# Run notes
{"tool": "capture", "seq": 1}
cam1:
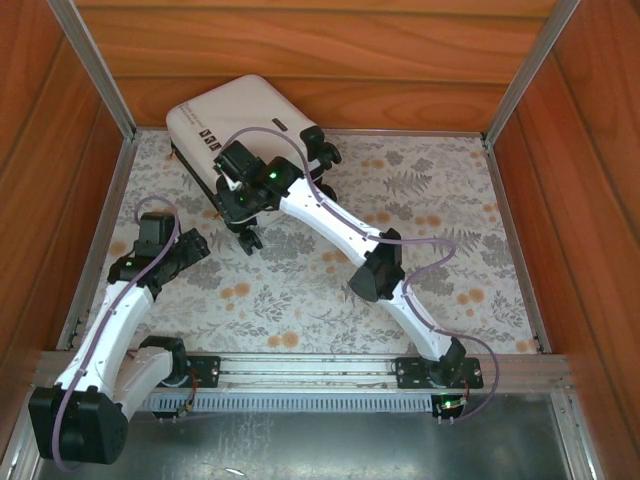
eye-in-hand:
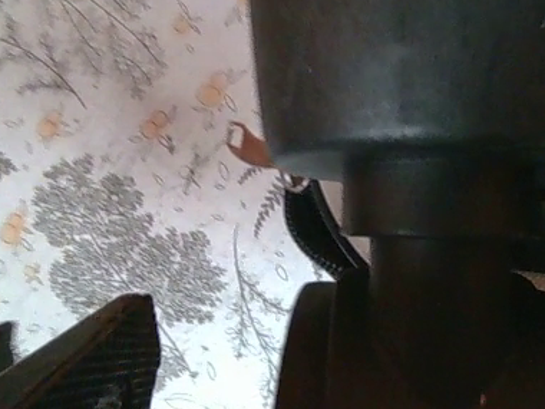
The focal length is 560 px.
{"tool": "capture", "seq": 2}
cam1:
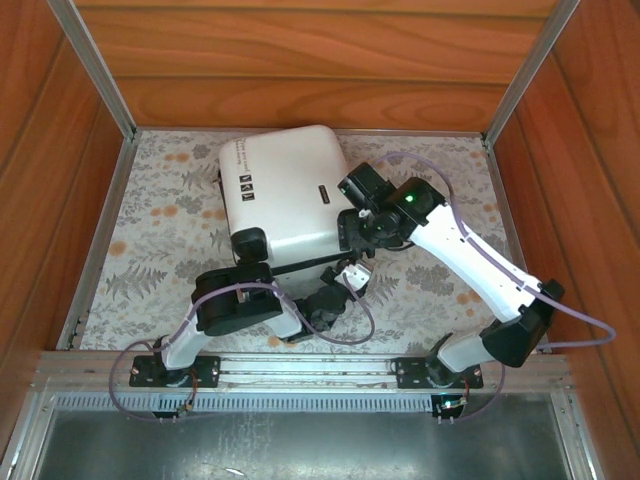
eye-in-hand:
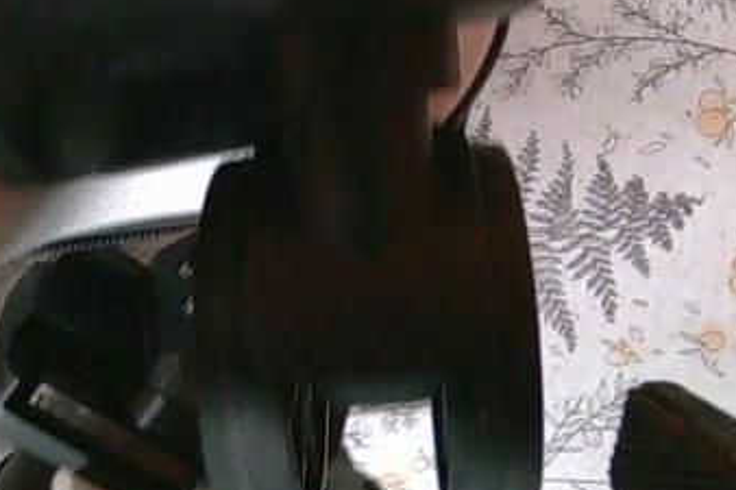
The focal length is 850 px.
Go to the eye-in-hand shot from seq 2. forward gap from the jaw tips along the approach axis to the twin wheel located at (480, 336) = 0.7 cm
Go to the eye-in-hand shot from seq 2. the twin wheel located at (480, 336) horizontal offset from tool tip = right: 2.2 cm
